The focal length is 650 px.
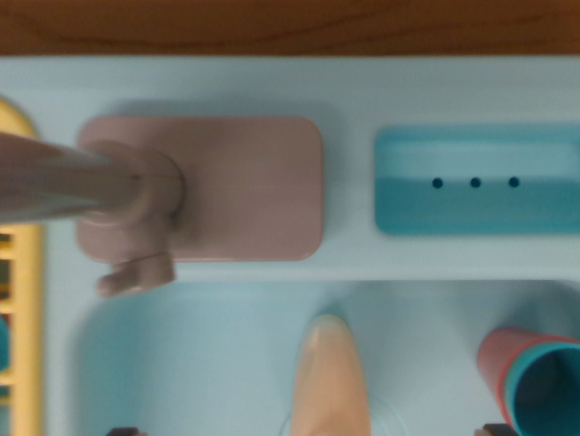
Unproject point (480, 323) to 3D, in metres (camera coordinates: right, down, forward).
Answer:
(0.086, 0.047, 0.293)

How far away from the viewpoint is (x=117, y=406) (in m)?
0.278

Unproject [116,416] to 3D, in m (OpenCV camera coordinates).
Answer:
(-0.072, 0.082, 0.277)

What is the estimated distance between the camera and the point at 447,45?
0.331m

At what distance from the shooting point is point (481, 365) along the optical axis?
279 mm

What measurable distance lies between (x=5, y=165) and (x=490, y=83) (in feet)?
0.569

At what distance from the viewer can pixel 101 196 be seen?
160 mm

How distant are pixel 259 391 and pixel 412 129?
5.40 inches

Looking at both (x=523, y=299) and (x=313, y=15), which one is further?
(x=313, y=15)

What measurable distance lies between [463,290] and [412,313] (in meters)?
0.025

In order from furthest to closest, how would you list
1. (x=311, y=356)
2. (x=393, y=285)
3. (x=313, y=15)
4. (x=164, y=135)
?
1. (x=313, y=15)
2. (x=393, y=285)
3. (x=311, y=356)
4. (x=164, y=135)

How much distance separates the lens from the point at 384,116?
0.769ft

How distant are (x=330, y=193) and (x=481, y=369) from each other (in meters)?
0.112

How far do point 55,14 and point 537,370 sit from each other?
28.5 cm

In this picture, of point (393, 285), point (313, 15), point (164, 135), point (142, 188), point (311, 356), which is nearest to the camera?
point (142, 188)

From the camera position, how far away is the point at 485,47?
331mm

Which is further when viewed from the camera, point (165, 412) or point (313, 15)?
point (313, 15)

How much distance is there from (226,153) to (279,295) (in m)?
0.096

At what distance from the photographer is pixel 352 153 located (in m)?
0.234

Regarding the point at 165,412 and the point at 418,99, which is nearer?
the point at 418,99

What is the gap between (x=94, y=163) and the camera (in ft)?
0.510

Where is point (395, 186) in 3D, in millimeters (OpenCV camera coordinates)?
(45, -13, 276)

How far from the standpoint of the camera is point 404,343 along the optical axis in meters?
0.295
